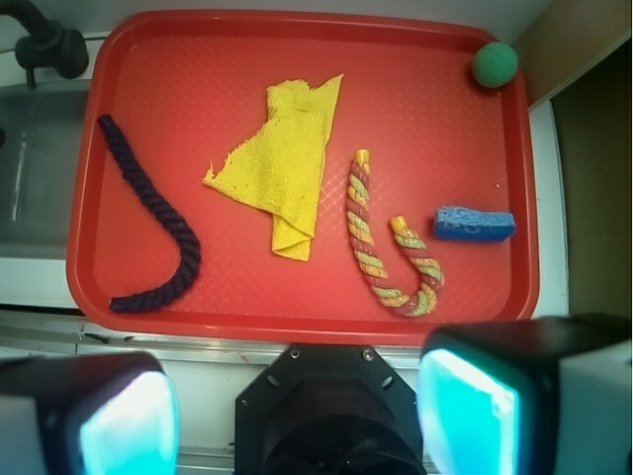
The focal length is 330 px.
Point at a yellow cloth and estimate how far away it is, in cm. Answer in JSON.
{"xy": [273, 173], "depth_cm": 29.5}
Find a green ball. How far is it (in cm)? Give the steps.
Pixel: (496, 63)
Opposite edges: (472, 65), (517, 65)
Span in the image = 517 - 472 = 45 px
True span ≈ 4.4 cm
Depth = focal length · true span / span in the image = 330 · 4.4 / 45 = 32.3 cm
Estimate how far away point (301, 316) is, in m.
0.294
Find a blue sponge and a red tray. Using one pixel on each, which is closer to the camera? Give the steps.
Blue sponge: pixel (458, 223), depth ≈ 28.5 cm
Red tray: pixel (183, 78), depth ≈ 31.7 cm
Compare the depths: 28.5 < 31.7
Answer: blue sponge
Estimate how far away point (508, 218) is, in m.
0.284
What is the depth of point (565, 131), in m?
0.319
